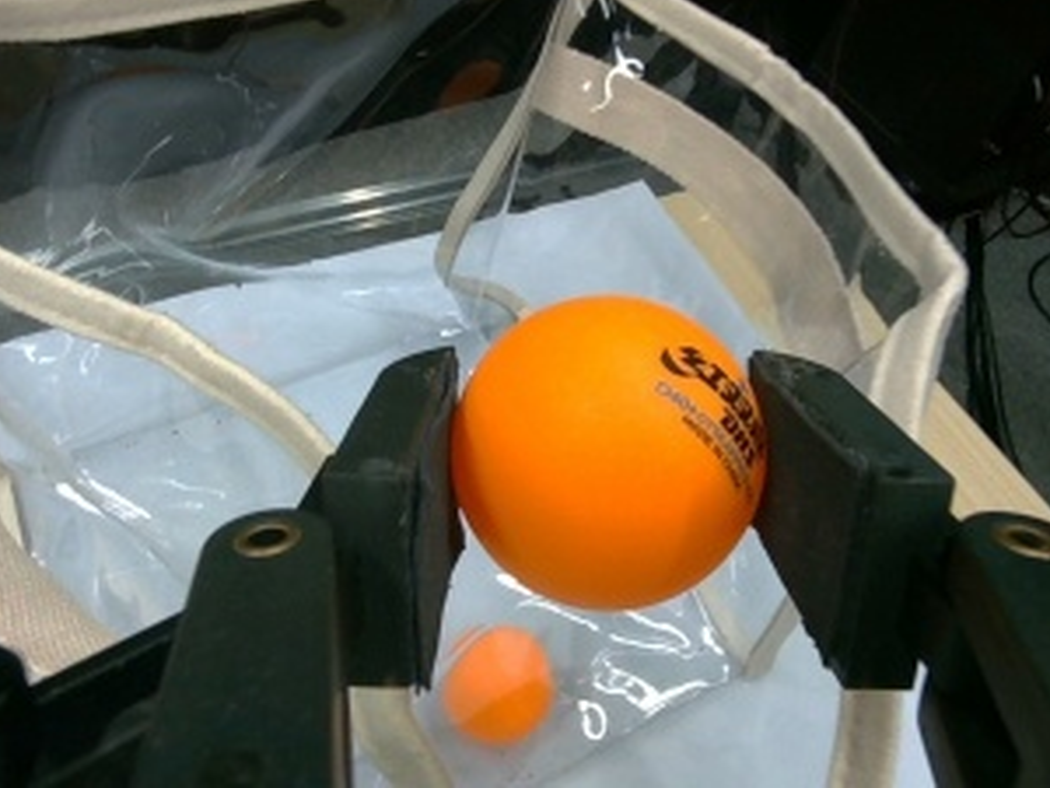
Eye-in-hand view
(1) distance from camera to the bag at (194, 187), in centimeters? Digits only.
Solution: 24.0
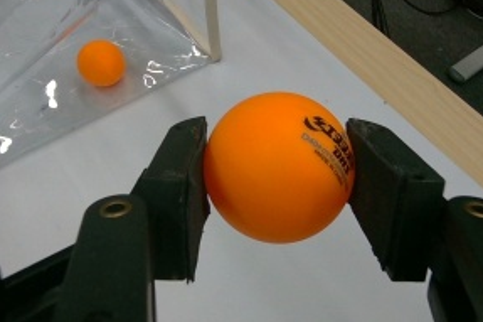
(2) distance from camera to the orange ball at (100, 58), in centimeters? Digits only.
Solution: 30.5
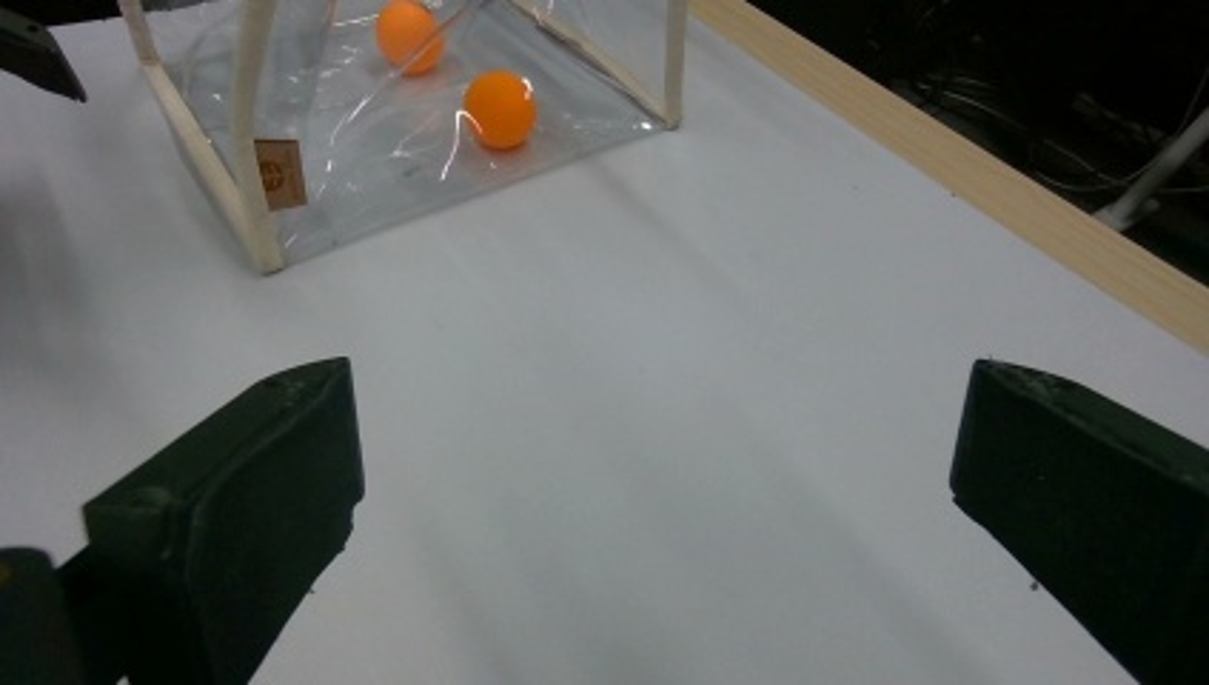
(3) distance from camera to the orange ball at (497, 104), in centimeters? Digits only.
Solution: 32.9
